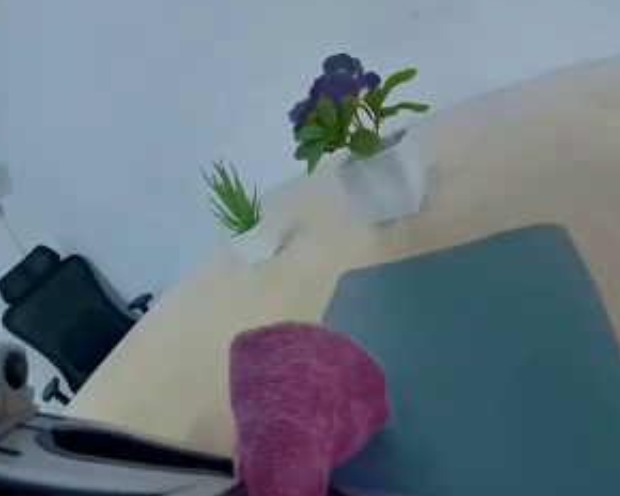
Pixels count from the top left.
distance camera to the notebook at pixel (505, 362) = 11.8 centimeters
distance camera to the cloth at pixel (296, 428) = 8.3 centimeters
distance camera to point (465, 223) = 25.3 centimeters
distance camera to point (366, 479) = 10.1 centimeters
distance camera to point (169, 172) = 112.6 centimeters
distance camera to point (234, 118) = 96.4 centimeters
